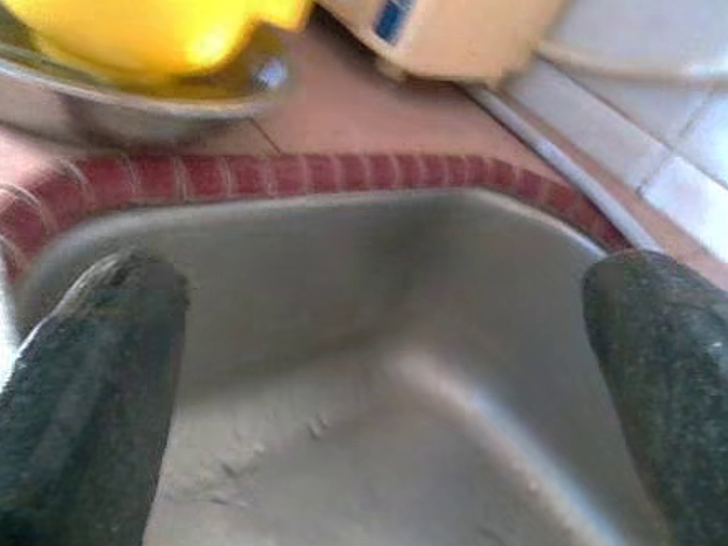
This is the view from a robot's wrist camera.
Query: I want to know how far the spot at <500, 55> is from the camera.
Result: 15.6 inches
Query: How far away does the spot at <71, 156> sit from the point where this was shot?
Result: 8.4 inches
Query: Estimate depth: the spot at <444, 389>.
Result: 16.7 inches
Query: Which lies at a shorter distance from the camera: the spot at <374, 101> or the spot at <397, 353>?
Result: the spot at <374, 101>
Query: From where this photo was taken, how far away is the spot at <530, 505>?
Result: 15.6 inches
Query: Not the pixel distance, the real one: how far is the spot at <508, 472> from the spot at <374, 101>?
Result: 9.2 inches
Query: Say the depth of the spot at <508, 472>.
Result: 16.0 inches
